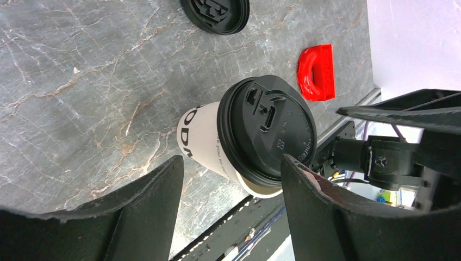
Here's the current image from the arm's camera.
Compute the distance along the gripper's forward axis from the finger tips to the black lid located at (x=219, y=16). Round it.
19 cm
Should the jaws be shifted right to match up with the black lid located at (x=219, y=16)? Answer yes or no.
No
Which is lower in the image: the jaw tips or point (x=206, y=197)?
Point (x=206, y=197)
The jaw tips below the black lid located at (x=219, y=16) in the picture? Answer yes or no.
Yes
